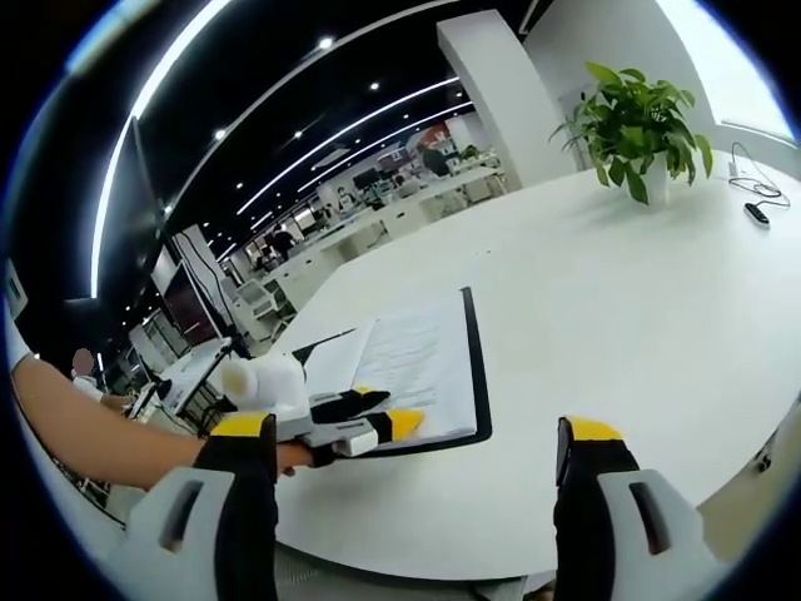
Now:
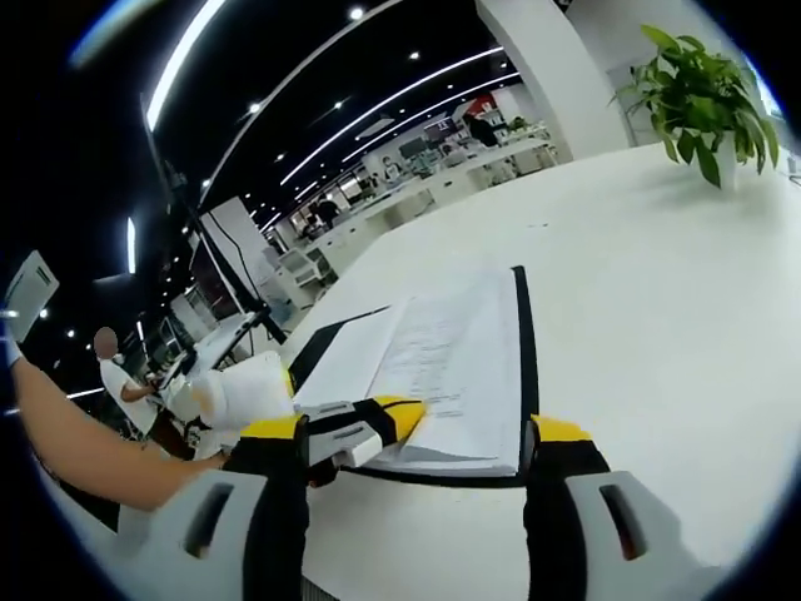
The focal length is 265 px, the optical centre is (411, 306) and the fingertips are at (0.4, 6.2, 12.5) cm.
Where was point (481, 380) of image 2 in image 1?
[441, 376]
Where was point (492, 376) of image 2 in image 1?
[449, 372]
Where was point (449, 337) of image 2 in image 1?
[413, 347]
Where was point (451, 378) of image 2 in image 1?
[417, 377]
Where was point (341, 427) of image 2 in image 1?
[342, 421]
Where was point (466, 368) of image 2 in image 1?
[428, 369]
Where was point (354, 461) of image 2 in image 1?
[351, 451]
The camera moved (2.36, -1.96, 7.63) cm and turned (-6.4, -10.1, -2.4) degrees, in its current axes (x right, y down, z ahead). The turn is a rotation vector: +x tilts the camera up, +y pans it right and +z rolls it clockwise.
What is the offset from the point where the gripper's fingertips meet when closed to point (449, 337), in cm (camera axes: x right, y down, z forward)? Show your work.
Same point in image 1: (413, 347)
Lens distortion: small
Without the rotation = (413, 347) rotated by (6.4, 10.1, 2.4) degrees = (459, 318)
Disparity in y = 318 - 337 = -19 px
Pixels from centre = 318 - 306 = 12 px
Depth = (focal length * move down - pixels from centre * move ahead) / disparity = (265 * (-1.96) - 12 * 7.63) / (-19) = (-519.4 - 91.56) / (-19) = -610.96 / (-19) = 32.2 cm
Right of the camera ≈ 4.8 cm
Down from the camera ≈ 3.9 cm
Offset = (right, down, depth) - fingertips = (4.8, 3.9, 32.2) - (0.4, 6.2, 12.5) = (4.4, -2.3, 19.7) cm
Between the fingers? no
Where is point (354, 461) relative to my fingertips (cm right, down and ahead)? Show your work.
Same point in image 1: (351, 451)
Lens distortion: too large to triangulate
Depth by eye ≈ 17.2 cm
Right of the camera ≈ -4.3 cm
Down from the camera ≈ 11.7 cm
Offset = (right, down, depth) - fingertips = (-4.3, 11.7, 17.2) - (0.4, 6.2, 12.5) = (-4.7, 5.5, 4.7) cm
Between the fingers? no
